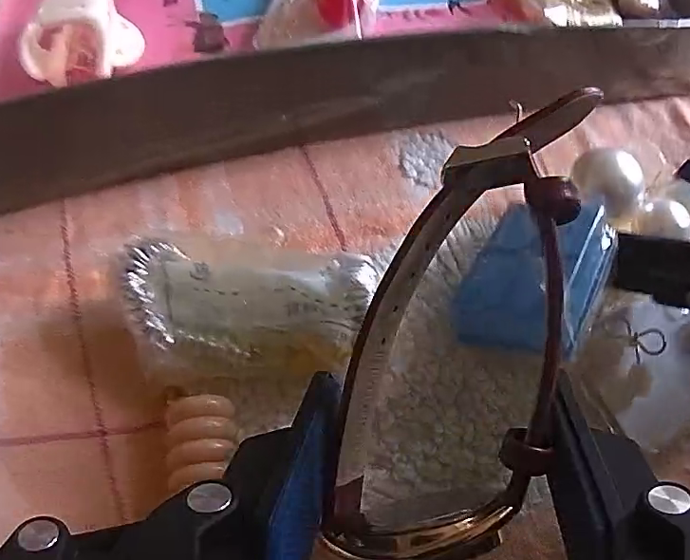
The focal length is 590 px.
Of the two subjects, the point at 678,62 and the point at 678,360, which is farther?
the point at 678,62

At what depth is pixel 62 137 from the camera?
0.144 m

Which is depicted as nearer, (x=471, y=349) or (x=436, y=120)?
(x=471, y=349)

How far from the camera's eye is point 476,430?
0.462ft

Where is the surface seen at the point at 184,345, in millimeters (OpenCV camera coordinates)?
(-38, 15, 133)

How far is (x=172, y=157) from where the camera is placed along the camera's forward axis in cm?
16.4

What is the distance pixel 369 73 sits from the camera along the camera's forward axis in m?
0.160

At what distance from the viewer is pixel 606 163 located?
0.154 meters

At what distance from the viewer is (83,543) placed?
0.077m

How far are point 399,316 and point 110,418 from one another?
0.258ft

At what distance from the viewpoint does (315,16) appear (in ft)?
0.625

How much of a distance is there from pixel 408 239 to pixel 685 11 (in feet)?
0.651

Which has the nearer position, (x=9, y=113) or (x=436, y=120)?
(x=9, y=113)

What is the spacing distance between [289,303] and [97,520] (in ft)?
0.234

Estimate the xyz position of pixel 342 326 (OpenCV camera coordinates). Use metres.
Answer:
(-0.001, 0.011, 0.134)

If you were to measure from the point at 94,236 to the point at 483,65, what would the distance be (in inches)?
5.01

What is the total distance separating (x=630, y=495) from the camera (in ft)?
0.246

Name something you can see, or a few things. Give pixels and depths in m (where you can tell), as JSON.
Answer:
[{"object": "bagged silver chain", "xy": [238, 299]}, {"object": "dark shallow box", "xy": [286, 119], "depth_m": 0.166}, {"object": "dark red strap", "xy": [552, 324], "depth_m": 0.099}, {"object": "pearls", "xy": [618, 185], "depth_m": 0.152}, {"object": "peach spiral hair tie", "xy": [197, 437]}]
